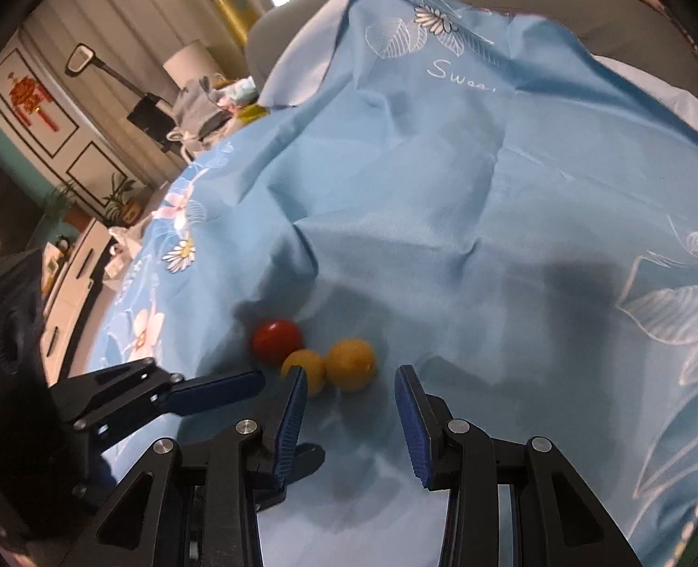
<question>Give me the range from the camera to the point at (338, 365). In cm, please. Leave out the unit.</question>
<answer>13.4</answer>
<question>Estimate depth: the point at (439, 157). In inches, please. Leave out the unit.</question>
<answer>6.5</answer>
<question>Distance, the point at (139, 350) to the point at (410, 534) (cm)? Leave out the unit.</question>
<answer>28.4</answer>
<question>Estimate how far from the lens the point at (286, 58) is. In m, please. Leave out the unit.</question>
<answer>0.341</answer>
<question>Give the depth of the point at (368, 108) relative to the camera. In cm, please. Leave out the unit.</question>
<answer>28.1</answer>
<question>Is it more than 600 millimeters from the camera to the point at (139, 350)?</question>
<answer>no</answer>
